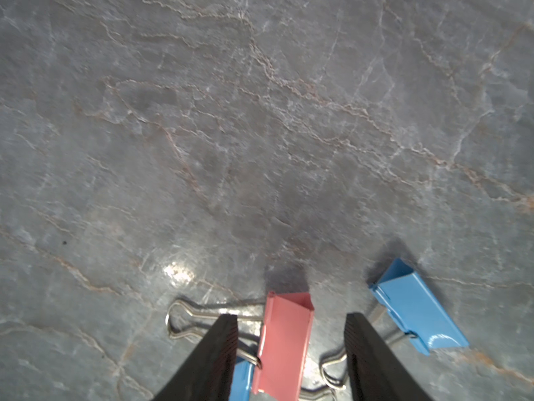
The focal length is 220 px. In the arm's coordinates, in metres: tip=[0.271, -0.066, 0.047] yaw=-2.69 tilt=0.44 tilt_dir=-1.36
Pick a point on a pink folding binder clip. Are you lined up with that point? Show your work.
Pink folding binder clip: at (288, 308)
Spot straight below the gripper: (281, 296)
Error right in the image ~ 0.004 m
Error up in the image ~ -0.005 m
Image right, in the arm's axes = (cos(yaw), sin(yaw)) = (cos(-2.69), sin(-2.69)) = (-0.900, -0.436)
Image up, in the arm's axes = (-sin(yaw), cos(yaw)) = (0.436, -0.900)
Move = error right * image right + error up * image up = 0.004 * (-0.900, -0.436) + (-0.005) * (0.436, -0.900) = (-0.006, 0.003) m
Target = tip + move = (0.271, -0.066) + (-0.006, 0.003) = (0.265, -0.063) m
Distance to move = sqrt((-0.006)**2 + 0.003**2) = 0.007 m
Lined up (within 0.02 m)? 0.007 < 0.02, so yes
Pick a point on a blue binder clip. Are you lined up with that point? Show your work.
Blue binder clip: at (419, 315)
Spot straight below the gripper: (281, 296)
Error right in the image ~ 0.078 m
Error up in the image ~ -0.013 m
Image right, in the arm's axes = (cos(yaw), sin(yaw)) = (cos(-2.69), sin(-2.69)) = (-0.900, -0.436)
Image up, in the arm's axes = (-sin(yaw), cos(yaw)) = (0.436, -0.900)
Move = error right * image right + error up * image up = 0.078 * (-0.900, -0.436) + (-0.013) * (0.436, -0.900) = (-0.076, -0.022) m
Target = tip + move = (0.271, -0.066) + (-0.076, -0.022) = (0.195, -0.088) m
Distance to move = sqrt((-0.076)**2 + (-0.022)**2) = 0.079 m
Lined up (within 0.02 m)? 0.079 >= 0.02, so no
